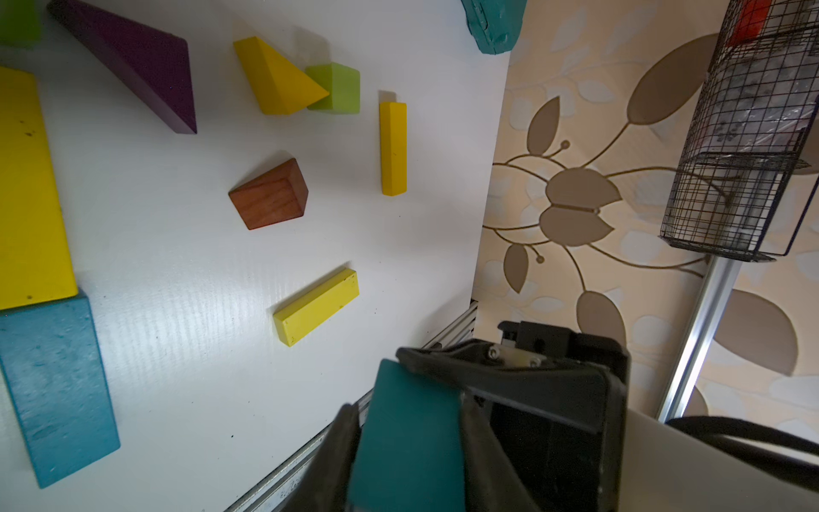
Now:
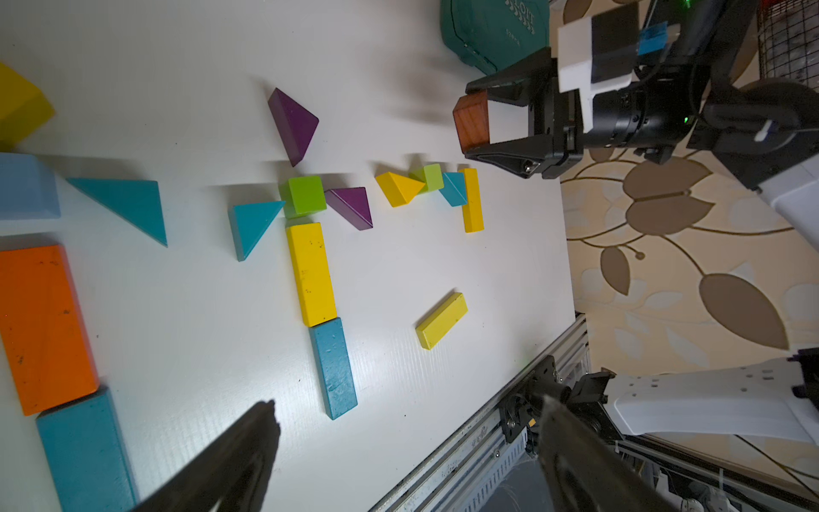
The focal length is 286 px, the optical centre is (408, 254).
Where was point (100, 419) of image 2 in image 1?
out of view
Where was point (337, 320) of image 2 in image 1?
[74, 302]
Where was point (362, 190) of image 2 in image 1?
[178, 44]
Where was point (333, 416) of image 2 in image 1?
[44, 480]
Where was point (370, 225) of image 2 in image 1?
[191, 127]
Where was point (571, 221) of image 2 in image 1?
[491, 207]
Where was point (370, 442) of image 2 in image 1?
[153, 489]
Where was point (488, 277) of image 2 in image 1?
[394, 254]
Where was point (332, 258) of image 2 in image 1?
[87, 171]
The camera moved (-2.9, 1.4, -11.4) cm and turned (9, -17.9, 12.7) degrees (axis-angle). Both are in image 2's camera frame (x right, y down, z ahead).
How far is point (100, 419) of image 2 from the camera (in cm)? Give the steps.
Same point in image 1: out of view, so can't triangulate
Depth by eye ≈ 18.0 cm
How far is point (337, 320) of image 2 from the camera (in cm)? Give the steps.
Same point in image 1: (74, 302)
Lens distortion: small
Without the rotation = (74, 302) rotated by (-9, 17.9, -12.7) degrees = (240, 383)
Shift in x = 240 - 337 = -97 px
Pixels from centre = 240 - 408 = -168 px
Depth = (focal length * move right - pixels from centre * move ahead) / shift = (286 * (-2.9) - (-168) * (-11.4)) / (-97) = (-829.4 - 1915.2) / (-97) = -2744.6 / (-97) = 28.3 cm
